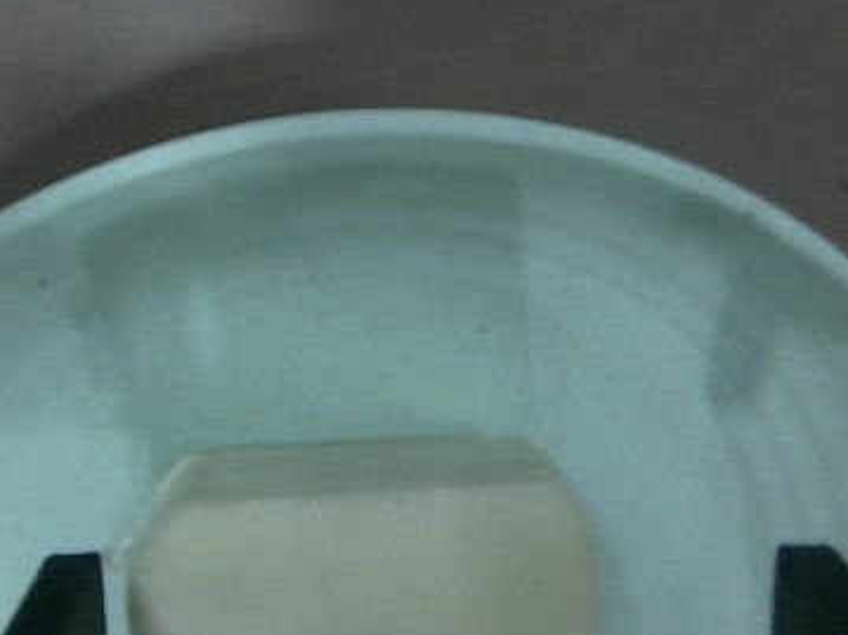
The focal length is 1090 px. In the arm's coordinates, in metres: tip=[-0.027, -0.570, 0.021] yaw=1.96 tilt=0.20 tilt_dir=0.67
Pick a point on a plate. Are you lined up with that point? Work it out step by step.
Plate: pixel (327, 275)
Spot straight below the gripper: (431, 575)
Offset right in the picture ~ -0.014 m
Offset up in the picture ~ 0.042 m
Picture right, in the arm's axes = (cos(yaw), sin(yaw)) = (cos(1.96), sin(1.96)) = (-0.379, 0.925)
Picture up, in the arm's axes = (-sin(yaw), cos(yaw)) = (-0.925, -0.379)
Move = offset right * picture right + offset up * picture up = -0.014 * (-0.379, 0.925) + 0.042 * (-0.925, -0.379) = (-0.034, -0.029) m
Goal = tip + move = (-0.027, -0.570) + (-0.034, -0.029) = (-0.061, -0.599) m
Length of the move = sqrt((-0.034)**2 + (-0.029)**2) = 0.045 m
Lined up (within 0.02 m)? 0.045 >= 0.02, so no
